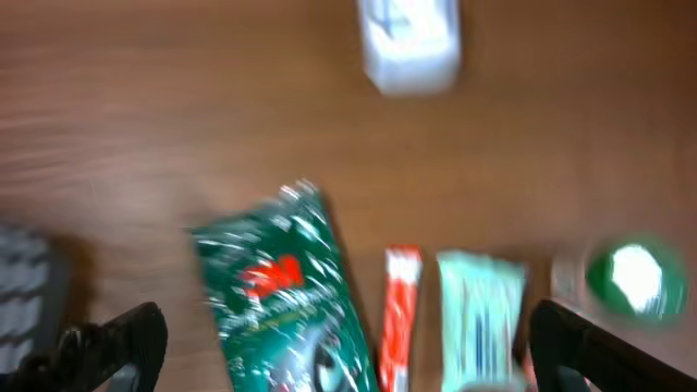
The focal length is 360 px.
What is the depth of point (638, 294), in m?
0.291
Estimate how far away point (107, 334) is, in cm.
7.3
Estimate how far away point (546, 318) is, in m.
0.086
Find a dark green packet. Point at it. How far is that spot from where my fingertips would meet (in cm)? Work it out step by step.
Where the fingertips would meet: pixel (347, 321), depth ≈ 9.5 cm
Dark green packet: pixel (291, 337), depth ≈ 34.6 cm
Ahead = object depth − fingertip depth = 34.6 − 9.5 = 25.1 cm
Right of the fingertips ≈ -5.7 cm
Down from the fingertips ≈ 10.4 cm
Straight-line distance = √(ahead² + right² + down²) = √(25.1² + (-5.7)² + 10.4²) = 27.8 cm
